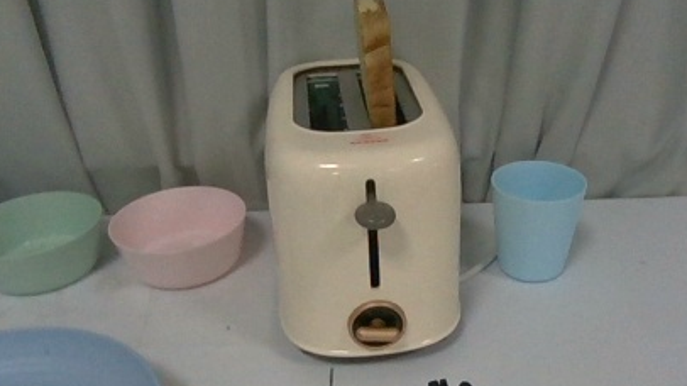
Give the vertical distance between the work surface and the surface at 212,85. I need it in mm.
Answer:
143
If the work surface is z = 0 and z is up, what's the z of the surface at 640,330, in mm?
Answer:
0
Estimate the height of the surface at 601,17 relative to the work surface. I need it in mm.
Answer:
192
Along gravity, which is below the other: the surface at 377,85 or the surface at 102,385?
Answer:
surface at 102,385
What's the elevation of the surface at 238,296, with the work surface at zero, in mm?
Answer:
0
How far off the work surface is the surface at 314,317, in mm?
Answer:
48
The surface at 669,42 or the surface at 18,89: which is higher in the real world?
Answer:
surface at 669,42
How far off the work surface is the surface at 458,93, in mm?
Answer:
130
